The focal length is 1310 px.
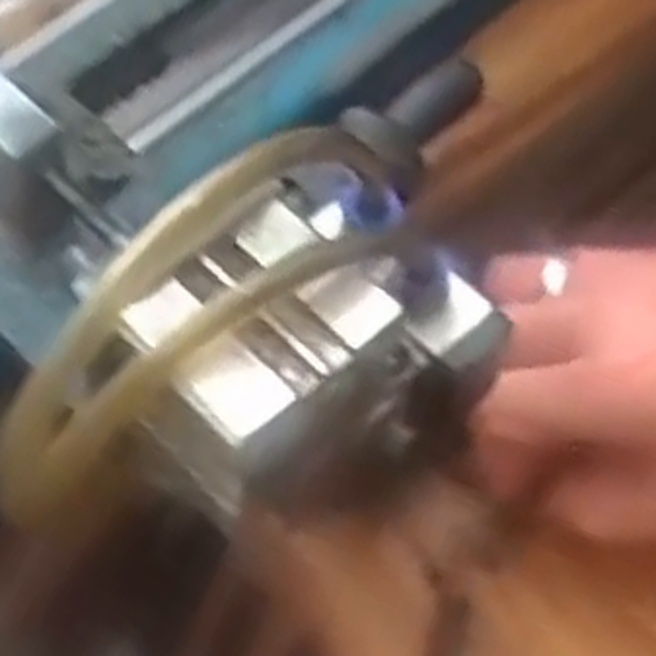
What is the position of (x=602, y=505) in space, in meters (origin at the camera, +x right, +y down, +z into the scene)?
(0.080, 0.051, 0.401)

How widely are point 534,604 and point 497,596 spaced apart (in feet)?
0.04

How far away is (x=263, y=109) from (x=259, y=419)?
6.37 inches

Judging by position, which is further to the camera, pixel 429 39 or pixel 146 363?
pixel 429 39

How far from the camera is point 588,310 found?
38.7 centimetres

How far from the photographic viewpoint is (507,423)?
386 millimetres

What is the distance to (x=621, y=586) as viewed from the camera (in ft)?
1.41

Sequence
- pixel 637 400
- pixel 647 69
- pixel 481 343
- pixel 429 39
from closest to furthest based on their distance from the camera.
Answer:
pixel 481 343 → pixel 637 400 → pixel 429 39 → pixel 647 69

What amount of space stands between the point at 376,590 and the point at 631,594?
0.08 m

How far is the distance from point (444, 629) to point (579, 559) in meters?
0.05

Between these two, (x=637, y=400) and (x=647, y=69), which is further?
(x=647, y=69)

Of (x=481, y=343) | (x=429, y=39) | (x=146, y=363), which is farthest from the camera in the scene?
(x=429, y=39)

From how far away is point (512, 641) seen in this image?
1.375ft

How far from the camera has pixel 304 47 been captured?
1.422 ft

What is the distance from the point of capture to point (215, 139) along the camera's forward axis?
1.318 ft

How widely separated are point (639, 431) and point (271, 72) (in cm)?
15.9

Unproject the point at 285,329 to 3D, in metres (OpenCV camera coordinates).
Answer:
(-0.009, 0.000, 0.287)

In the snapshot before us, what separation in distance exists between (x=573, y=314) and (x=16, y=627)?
190 mm

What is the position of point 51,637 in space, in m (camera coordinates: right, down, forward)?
(-0.084, 0.094, 0.403)

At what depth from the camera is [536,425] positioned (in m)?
0.39

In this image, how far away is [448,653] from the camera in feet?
1.36

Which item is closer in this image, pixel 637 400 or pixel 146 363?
pixel 146 363

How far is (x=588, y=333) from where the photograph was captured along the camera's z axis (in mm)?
383
